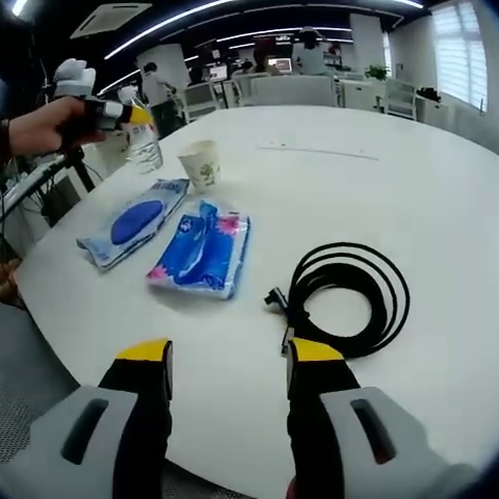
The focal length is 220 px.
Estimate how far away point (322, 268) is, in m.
0.205
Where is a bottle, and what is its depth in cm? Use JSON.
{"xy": [145, 153], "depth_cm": 36.0}
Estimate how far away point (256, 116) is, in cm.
76.2
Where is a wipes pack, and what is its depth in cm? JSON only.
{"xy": [126, 231], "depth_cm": 34.1}
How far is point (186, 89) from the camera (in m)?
2.446
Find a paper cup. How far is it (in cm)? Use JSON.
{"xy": [200, 161], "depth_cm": 34.1}
